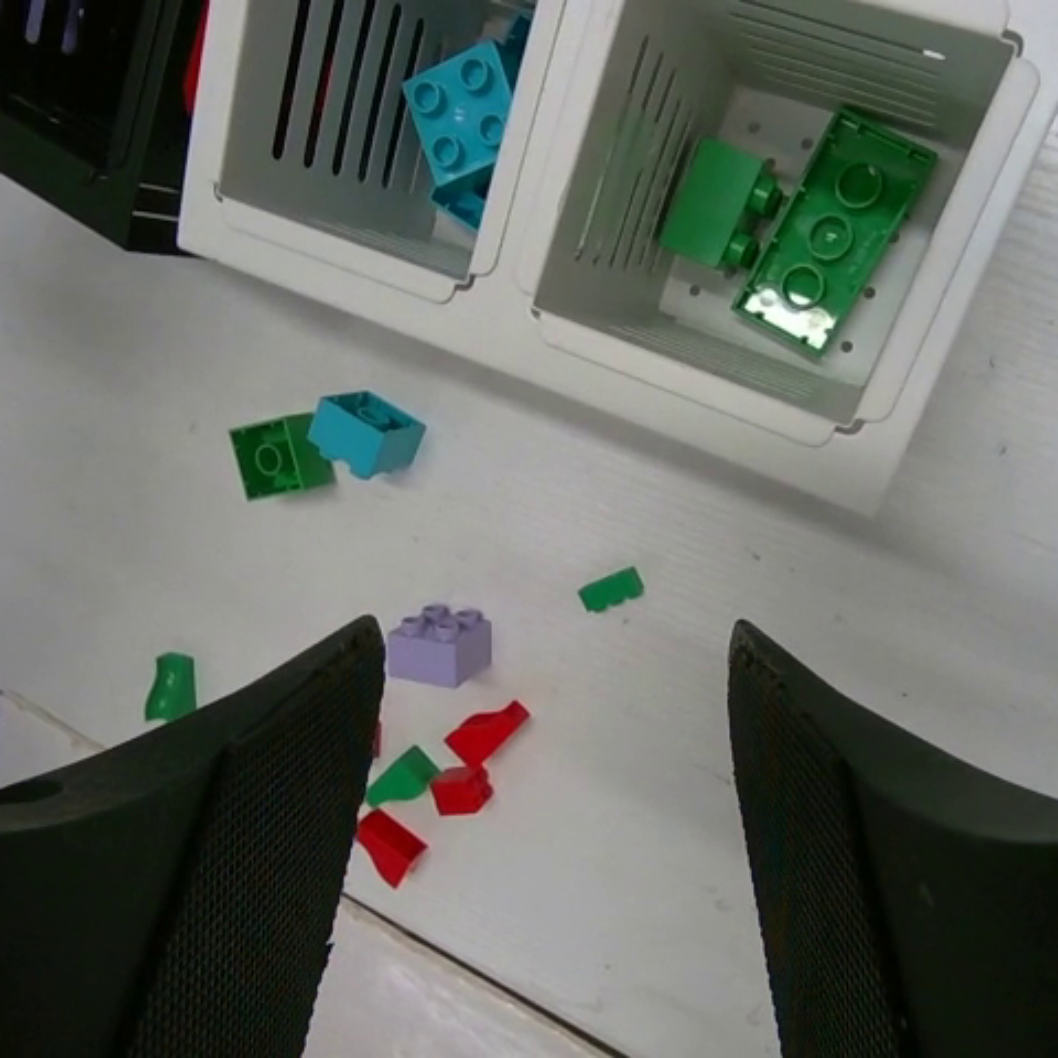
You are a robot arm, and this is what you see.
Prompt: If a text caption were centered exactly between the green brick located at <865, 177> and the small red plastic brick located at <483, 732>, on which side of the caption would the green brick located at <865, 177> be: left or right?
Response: Right.

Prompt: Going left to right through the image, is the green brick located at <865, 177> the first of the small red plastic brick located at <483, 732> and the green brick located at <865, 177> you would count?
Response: No.

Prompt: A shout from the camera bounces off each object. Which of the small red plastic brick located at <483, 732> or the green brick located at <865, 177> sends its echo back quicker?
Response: The green brick.

